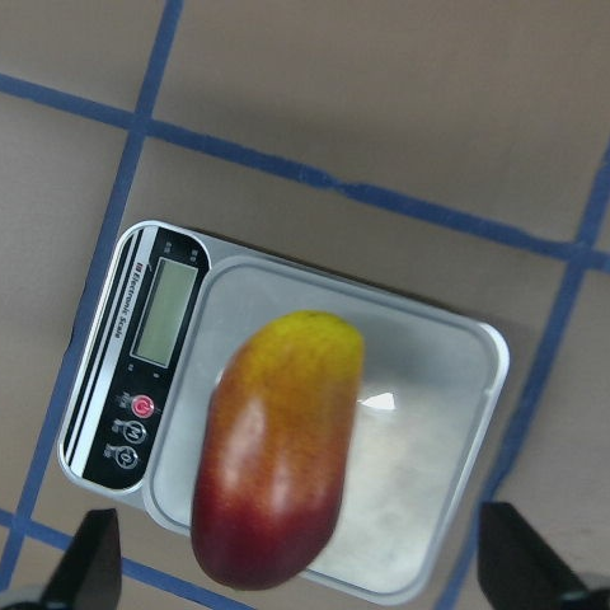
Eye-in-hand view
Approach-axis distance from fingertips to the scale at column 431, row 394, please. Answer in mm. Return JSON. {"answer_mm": 147}
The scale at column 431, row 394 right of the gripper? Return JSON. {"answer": true}
